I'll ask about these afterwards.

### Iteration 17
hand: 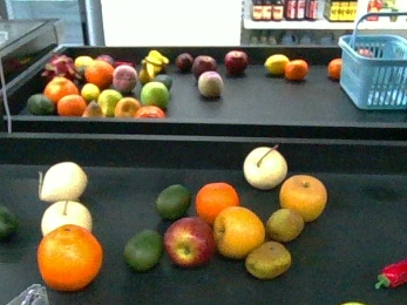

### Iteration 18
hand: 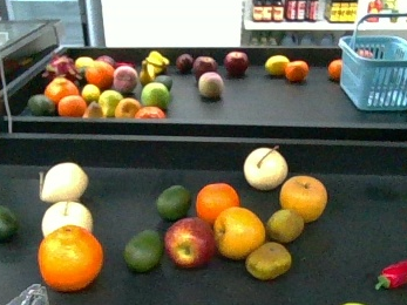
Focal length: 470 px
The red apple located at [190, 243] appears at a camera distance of 72.9 cm.
